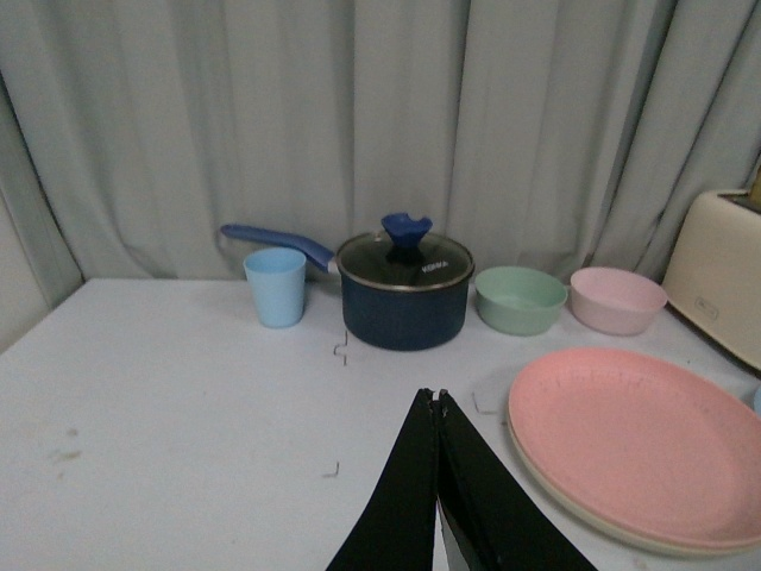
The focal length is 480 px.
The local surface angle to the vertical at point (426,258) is 84 degrees.
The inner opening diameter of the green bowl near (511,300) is 10.9cm.
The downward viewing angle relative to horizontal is 28 degrees.
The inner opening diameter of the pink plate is 22.7cm.
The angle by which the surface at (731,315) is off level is 88 degrees.
